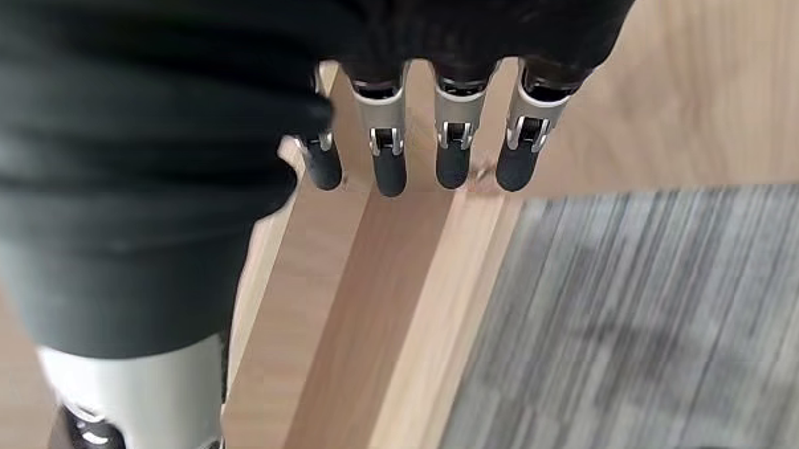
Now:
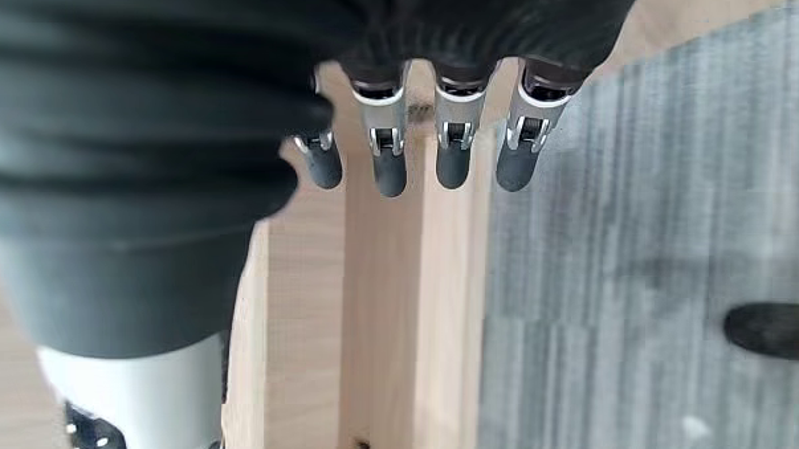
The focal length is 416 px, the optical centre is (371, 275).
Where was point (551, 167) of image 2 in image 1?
[566, 257]
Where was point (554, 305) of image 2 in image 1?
[534, 390]
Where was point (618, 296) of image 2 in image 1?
[598, 401]
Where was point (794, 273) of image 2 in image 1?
[772, 433]
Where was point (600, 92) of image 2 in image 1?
[634, 202]
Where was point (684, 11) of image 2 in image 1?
[739, 157]
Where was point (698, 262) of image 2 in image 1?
[684, 394]
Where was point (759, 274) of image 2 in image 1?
[739, 424]
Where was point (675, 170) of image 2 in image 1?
[685, 298]
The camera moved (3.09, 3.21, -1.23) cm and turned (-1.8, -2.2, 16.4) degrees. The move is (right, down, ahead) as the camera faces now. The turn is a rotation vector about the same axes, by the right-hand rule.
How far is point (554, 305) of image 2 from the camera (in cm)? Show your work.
Same point in image 1: (534, 390)
Lens distortion: small
Corrected for the turn = (534, 390) rotated by (1.8, 2.2, -16.4) degrees = (576, 325)
Disparity in x = 576 - 554 = 22 px
Pixels from centre = 576 - 371 = 205 px
Depth = (focal length * move right - pixels from centre * move ahead) / disparity = (416 * 3.09 - 205 * (-1.23)) / 22 = (1285.44 - (-252.15)) / 22 = 1537.59 / 22 = 69.9 cm
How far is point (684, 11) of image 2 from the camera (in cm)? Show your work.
Same point in image 1: (739, 157)
Lens distortion: small
Corrected for the turn = (739, 157) rotated by (1.8, 2.2, -16.4) degrees = (720, 32)
Disparity in x = 720 - 684 = 36 px
Pixels from centre = 720 - 371 = 349 px
Depth = (focal length * move right - pixels from centre * move ahead) / disparity = (416 * 3.09 - 349 * (-1.23)) / 36 = (1285.44 - (-429.27)) / 36 = 1714.71 / 36 = 47.6 cm
